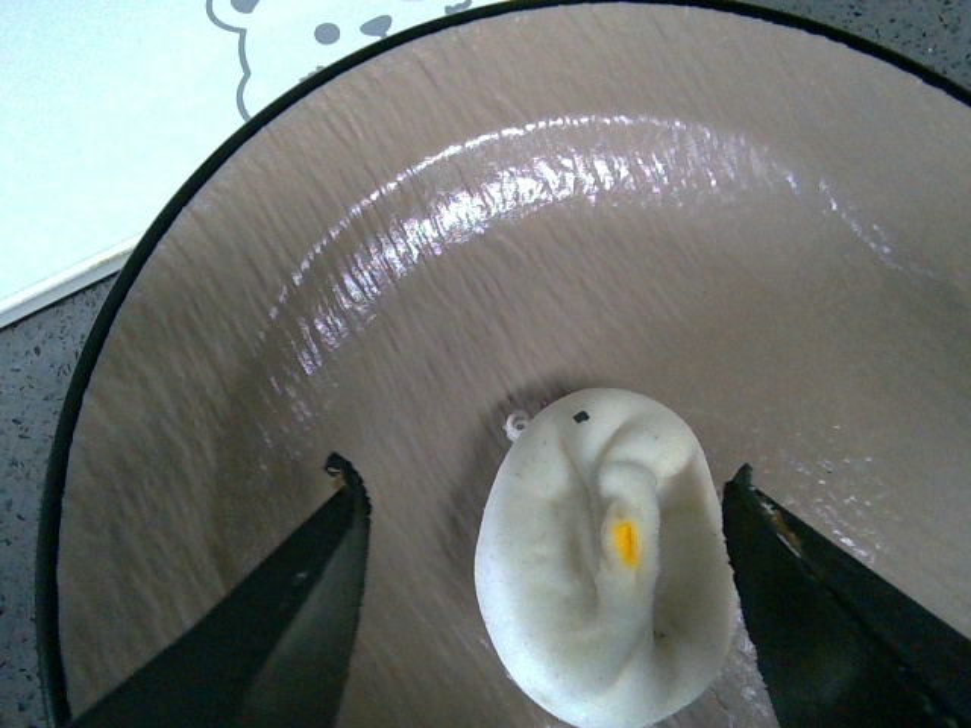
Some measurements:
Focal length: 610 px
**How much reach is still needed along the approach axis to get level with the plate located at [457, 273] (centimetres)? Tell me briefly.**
The axial distance from the jaws to the plate located at [457, 273] is 6.0 cm.

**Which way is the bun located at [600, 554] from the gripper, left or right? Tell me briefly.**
The bun located at [600, 554] is positioned to the gripper's right.

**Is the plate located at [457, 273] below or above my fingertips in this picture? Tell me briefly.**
The plate located at [457, 273] appears above the fingertips in the picture.

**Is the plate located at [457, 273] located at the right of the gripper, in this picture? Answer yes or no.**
No.

